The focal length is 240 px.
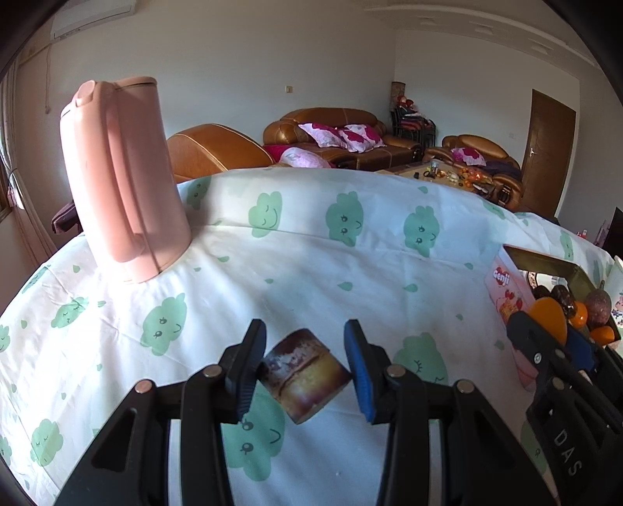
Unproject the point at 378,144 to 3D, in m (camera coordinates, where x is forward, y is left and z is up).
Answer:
(2.594, -0.919, 1.521)

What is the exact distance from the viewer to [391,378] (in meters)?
0.071

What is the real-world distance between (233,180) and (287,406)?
0.927 feet

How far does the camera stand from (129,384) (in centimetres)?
12.4

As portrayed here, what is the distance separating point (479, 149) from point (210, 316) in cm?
401.7

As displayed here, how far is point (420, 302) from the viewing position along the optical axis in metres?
0.192

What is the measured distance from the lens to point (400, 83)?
10.356 ft

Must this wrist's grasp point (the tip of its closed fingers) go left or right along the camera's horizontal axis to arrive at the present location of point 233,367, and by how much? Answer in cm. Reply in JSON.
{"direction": "left", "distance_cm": 2.5}

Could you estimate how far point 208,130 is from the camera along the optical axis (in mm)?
1015

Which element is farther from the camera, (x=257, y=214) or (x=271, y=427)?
(x=257, y=214)

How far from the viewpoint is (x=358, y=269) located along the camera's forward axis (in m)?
0.228

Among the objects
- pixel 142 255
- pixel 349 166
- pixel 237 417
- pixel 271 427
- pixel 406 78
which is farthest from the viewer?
pixel 406 78

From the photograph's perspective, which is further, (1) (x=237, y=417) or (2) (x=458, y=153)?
(2) (x=458, y=153)

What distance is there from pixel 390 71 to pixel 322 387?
4.845m

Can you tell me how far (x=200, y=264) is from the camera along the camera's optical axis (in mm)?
235

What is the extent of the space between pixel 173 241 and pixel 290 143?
2223mm

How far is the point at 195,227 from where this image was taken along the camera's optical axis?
0.987ft

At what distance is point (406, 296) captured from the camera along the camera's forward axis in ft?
0.652

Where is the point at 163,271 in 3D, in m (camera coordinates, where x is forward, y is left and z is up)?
(0.229, 0.155, -0.005)

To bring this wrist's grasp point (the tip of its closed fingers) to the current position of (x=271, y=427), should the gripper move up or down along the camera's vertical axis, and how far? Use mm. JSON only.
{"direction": "down", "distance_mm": 60}

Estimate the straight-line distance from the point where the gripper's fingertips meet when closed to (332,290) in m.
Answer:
0.083

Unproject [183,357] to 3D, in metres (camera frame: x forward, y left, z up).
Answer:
(0.150, 0.089, -0.067)

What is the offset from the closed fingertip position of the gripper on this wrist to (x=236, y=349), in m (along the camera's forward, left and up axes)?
(-0.043, 0.027, 0.002)

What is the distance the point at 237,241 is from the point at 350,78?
3.650 meters

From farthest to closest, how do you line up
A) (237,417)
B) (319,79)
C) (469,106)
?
1. (469,106)
2. (319,79)
3. (237,417)

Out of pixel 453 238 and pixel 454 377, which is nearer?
pixel 454 377

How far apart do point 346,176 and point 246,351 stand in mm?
246
